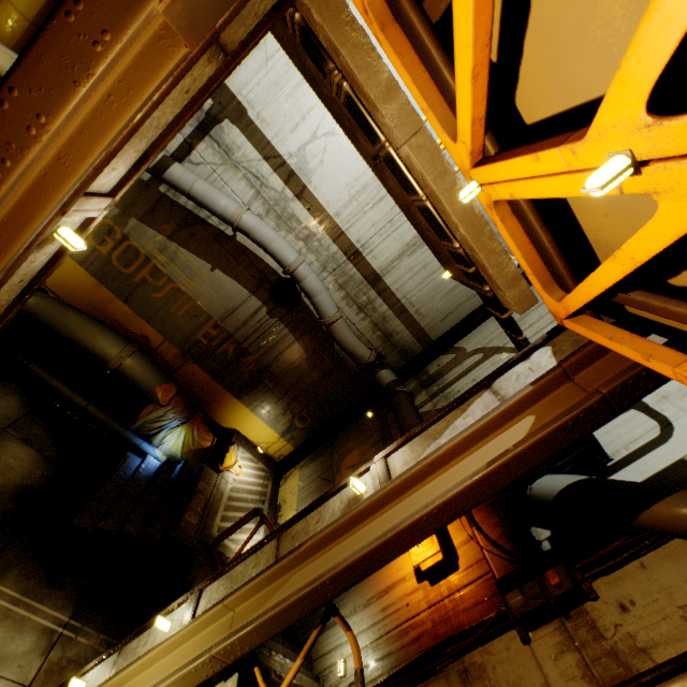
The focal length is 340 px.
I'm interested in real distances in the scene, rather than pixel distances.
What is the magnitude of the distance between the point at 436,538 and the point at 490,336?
16.6 ft

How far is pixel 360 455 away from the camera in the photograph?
8695mm

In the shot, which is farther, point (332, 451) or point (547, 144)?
point (332, 451)

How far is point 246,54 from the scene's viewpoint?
245cm

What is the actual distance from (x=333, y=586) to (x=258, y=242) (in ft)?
21.2

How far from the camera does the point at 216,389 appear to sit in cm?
996

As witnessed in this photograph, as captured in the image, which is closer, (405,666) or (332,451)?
(405,666)

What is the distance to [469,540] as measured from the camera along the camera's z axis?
5.25 metres

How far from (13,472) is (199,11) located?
321 inches

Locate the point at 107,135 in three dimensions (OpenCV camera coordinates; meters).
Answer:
(-1.38, -1.21, 2.01)

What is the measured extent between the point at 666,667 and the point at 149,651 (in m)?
5.10

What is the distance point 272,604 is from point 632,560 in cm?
393

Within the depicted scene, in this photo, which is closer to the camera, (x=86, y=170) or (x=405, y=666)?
(x=86, y=170)

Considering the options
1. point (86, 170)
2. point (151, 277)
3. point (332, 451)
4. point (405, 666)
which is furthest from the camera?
point (332, 451)

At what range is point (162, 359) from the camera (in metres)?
9.52

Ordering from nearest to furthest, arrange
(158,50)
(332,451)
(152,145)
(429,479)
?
(158,50)
(152,145)
(429,479)
(332,451)

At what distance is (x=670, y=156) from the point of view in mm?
932

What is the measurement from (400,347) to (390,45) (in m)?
8.35

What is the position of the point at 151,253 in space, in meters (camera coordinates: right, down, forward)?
(-4.74, -2.22, 8.49)

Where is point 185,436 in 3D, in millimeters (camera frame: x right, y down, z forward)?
(-4163, 2441, 9031)

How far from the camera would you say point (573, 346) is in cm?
318

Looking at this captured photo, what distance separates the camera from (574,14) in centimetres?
128

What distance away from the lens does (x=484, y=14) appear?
3.96 ft
